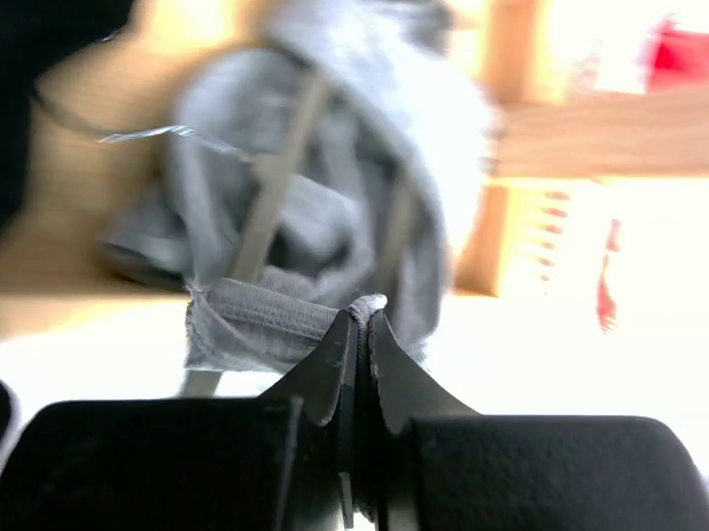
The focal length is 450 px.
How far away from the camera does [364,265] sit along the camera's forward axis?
216 mm

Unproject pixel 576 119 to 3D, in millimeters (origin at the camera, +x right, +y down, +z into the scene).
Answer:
(122, -80, 242)

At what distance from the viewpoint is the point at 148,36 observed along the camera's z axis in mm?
218

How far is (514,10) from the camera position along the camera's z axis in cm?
29.6

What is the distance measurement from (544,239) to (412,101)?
0.137 meters

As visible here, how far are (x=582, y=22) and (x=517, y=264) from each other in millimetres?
171

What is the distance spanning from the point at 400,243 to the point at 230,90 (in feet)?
0.367

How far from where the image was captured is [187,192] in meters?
0.203

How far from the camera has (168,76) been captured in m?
0.225

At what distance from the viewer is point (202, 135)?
0.688ft

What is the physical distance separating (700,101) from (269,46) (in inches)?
7.89

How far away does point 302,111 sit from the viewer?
22.0 cm

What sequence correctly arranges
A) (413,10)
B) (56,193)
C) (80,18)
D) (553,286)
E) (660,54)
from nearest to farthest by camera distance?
(80,18) → (56,193) → (413,10) → (553,286) → (660,54)

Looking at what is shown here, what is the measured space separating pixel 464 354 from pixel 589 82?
8.74 inches

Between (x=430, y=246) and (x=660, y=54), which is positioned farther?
(x=660, y=54)

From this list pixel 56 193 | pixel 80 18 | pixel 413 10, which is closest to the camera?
pixel 80 18

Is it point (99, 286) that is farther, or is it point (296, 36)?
point (296, 36)

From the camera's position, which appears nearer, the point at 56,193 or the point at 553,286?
the point at 56,193

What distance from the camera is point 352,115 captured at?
0.225m

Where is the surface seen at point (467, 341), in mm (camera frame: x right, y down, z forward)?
(93, 63, 370)

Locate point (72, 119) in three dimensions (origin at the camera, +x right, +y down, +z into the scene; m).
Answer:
(-0.131, -0.068, 0.207)

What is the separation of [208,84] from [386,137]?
89 mm

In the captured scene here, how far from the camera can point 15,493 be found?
30 mm
